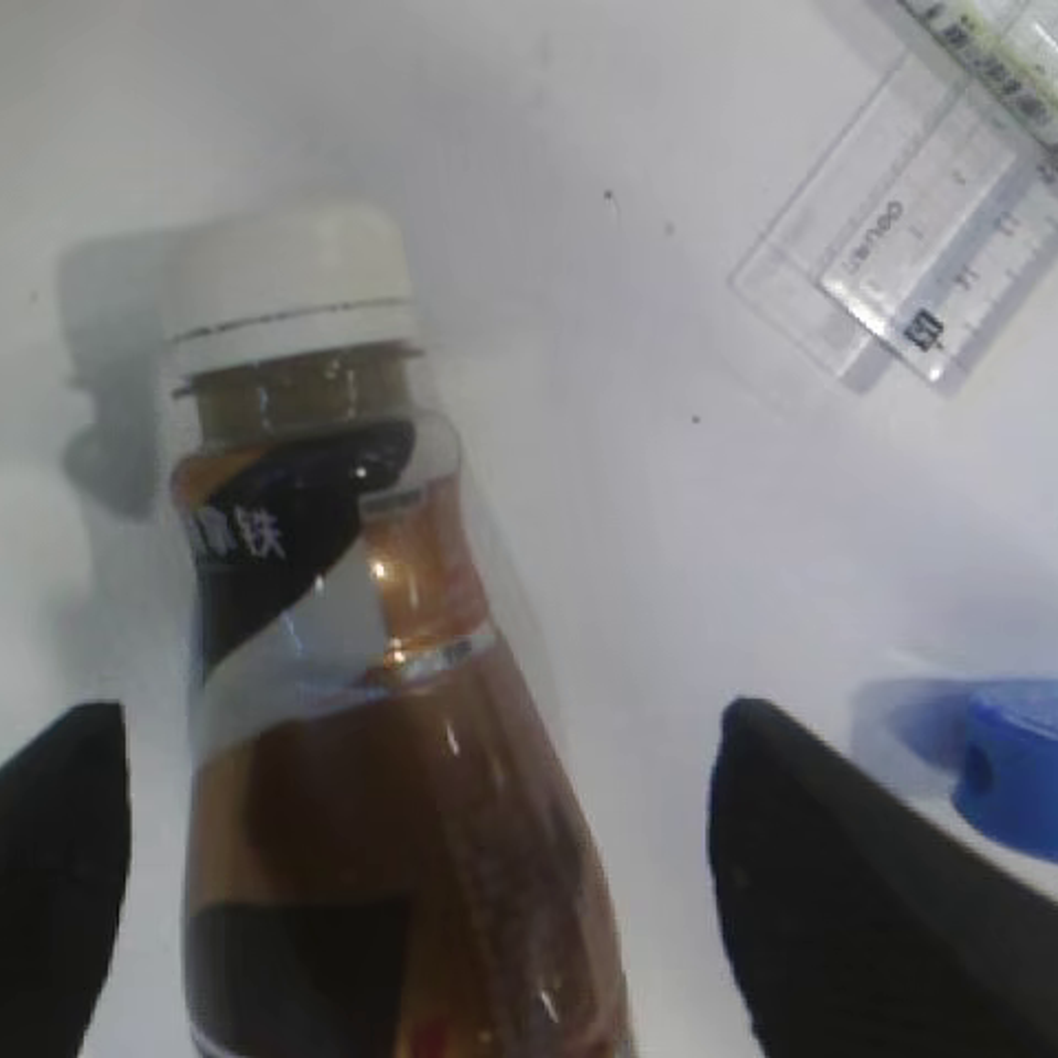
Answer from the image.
Roughly how long would you say the white cap at (309, 276) is?
A: 18 mm
B: 30 mm
C: 7 mm
D: 11 mm

B

Give me the width of the white cap at (309, 276), please. I need it in millimeters.

17 mm

Estimate the distance between the camera and the white cap at (309, 276).
A: 267 mm
B: 1178 mm
C: 561 mm
D: 127 mm

D

